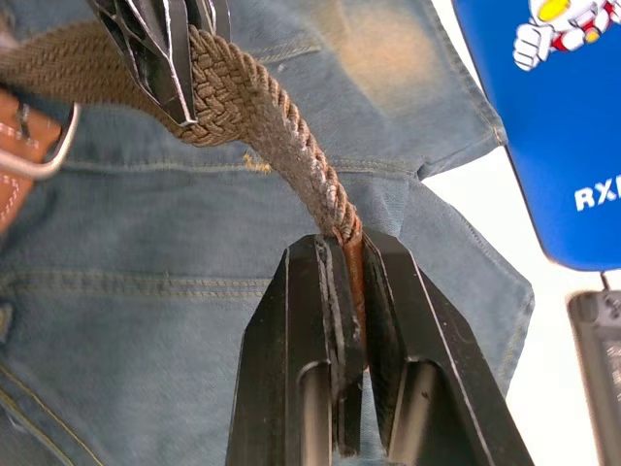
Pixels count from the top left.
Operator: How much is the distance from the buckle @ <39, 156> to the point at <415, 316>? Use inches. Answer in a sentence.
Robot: A straight line from the buckle @ <39, 156> to the point at <415, 316> would be 6.8 inches long.
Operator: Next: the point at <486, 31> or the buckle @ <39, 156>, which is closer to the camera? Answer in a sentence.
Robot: Of the point at <486, 31> and the buckle @ <39, 156>, the lower depth value goes to the buckle @ <39, 156>.
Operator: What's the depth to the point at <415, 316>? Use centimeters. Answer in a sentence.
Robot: Along the camera's viewing axis, the point at <415, 316> is 6.5 centimeters out.
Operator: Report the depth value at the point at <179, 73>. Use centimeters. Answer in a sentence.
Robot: The point at <179, 73> appears at a camera distance of 10.4 centimeters.
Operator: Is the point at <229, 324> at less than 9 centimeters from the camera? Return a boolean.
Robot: false
